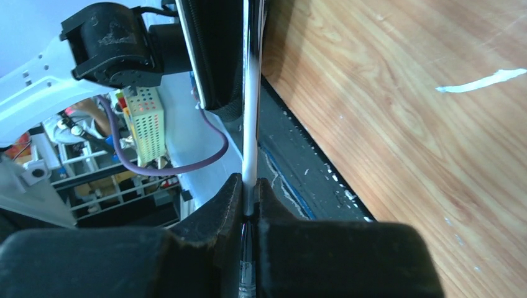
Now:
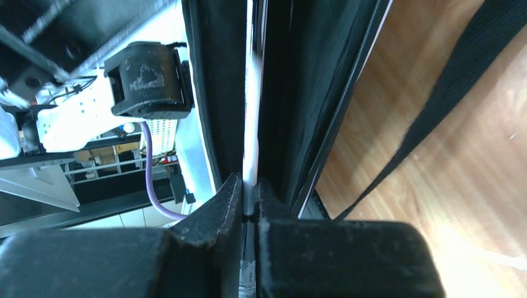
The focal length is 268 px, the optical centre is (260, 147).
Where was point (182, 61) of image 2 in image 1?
[149, 26]
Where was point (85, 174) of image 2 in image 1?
[87, 209]
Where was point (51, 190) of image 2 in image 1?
[43, 206]
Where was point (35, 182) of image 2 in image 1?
[27, 198]
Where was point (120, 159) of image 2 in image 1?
[121, 189]
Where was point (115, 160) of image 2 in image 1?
[115, 190]
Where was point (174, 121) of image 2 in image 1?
[161, 121]
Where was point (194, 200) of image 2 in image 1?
[192, 198]
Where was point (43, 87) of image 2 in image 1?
out of view
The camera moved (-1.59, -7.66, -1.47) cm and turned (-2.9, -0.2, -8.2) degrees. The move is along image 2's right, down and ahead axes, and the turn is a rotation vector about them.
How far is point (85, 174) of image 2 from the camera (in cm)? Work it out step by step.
Same point in image 1: (87, 209)
Lens distortion: small
Without the rotation = (87, 209) rotated by (2.9, 0.2, 8.2) degrees = (84, 170)
Shift in y = 170 − 174 = -4 px, too small to triangulate
Depth ≈ 451.2 cm
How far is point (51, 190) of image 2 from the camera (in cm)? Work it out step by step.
Same point in image 1: (43, 206)
Lens distortion: small
Without the rotation = (43, 206) rotated by (2.9, 0.2, 8.2) degrees = (41, 161)
Shift in y = 161 − 190 = -29 px
Pixels from centre = 161 − 147 = 14 px
Depth = (focal length × move down − pixels from centre × move ahead) ÷ shift = (268 × (-7.66) − 14 × (-1.47)) ÷ (-29) = (-2052.88 − (-20.58)) ÷ (-29) = -2032.3 ÷ (-29) = 70.1 cm
